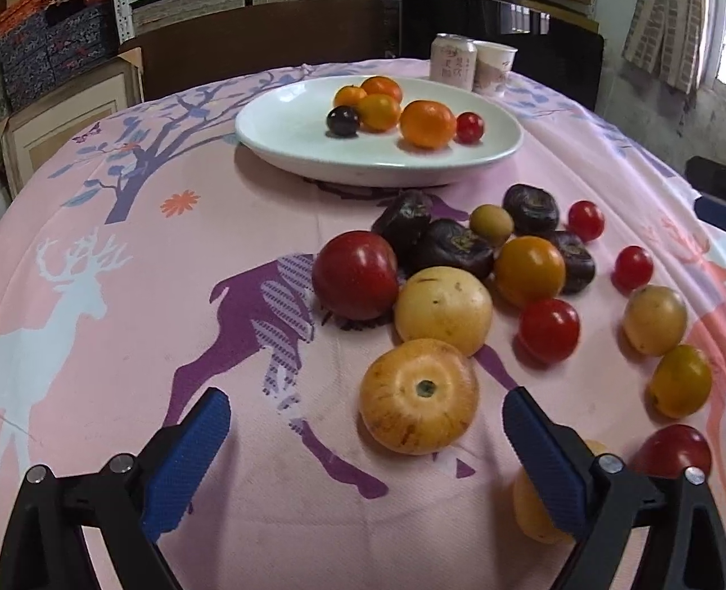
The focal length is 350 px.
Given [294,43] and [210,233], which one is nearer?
[210,233]

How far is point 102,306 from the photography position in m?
0.164

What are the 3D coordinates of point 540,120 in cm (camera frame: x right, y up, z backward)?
(23.2, 22.9, -36.8)

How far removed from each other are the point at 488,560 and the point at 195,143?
0.393 meters

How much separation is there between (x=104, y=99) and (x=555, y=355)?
1.282m

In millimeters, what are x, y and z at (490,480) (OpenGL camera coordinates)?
(49, -71, -113)

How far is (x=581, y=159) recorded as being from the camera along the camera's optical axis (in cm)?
29.3

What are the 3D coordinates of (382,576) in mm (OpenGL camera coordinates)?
(7, -96, -89)

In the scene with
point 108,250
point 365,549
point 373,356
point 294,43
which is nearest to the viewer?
point 365,549

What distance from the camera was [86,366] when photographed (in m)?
0.137

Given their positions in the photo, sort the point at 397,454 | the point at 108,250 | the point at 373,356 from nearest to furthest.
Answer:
the point at 397,454
the point at 373,356
the point at 108,250

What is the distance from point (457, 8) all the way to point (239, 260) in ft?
9.543

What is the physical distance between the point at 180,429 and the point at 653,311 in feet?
0.677

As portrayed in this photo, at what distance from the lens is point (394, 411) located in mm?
110

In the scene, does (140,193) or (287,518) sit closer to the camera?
(287,518)

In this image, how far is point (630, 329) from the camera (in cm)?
14.3

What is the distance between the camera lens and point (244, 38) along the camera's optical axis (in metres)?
0.829

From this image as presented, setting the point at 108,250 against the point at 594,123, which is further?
the point at 594,123

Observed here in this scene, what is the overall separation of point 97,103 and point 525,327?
1.281m

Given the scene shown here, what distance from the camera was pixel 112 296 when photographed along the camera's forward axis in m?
0.170

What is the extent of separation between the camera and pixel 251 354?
15.1cm

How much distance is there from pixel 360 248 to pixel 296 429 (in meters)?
0.080

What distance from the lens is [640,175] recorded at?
0.937 ft
